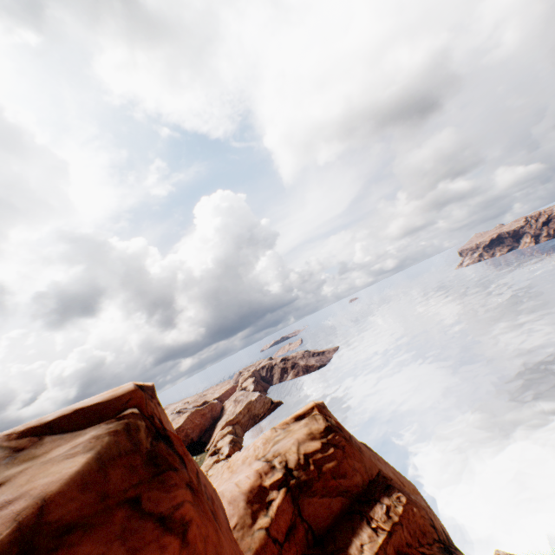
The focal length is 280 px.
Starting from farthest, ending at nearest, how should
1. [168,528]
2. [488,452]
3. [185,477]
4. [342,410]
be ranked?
[342,410], [488,452], [185,477], [168,528]

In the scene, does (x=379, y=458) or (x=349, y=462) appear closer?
(x=349, y=462)

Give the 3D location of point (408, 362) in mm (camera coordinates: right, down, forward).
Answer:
(36390, 23817, 77375)

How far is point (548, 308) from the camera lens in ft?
223

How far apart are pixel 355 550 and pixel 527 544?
76.4ft

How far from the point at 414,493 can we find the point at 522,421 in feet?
85.7

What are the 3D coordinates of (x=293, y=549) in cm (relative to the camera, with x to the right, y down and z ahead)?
(83, 1399, 1428)

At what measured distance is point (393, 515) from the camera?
1598 centimetres

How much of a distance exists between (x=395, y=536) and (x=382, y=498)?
7.23 ft

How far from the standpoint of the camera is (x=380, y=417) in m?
57.0

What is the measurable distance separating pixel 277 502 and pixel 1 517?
49.1 feet

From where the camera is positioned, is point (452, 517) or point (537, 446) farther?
point (537, 446)

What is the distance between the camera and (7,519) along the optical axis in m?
4.44

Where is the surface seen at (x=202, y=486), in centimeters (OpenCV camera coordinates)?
(-194, 540, 716)

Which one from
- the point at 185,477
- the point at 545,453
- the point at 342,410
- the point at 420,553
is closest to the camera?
the point at 185,477

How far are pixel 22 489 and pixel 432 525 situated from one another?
21.1 meters

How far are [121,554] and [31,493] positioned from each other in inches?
77.4

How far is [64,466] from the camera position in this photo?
5.57 m

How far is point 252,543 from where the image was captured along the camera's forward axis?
44.5 feet

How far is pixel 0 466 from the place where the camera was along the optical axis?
5504 mm

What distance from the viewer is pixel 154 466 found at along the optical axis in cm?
618

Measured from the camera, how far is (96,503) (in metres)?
5.12

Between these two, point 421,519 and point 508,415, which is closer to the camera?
point 421,519
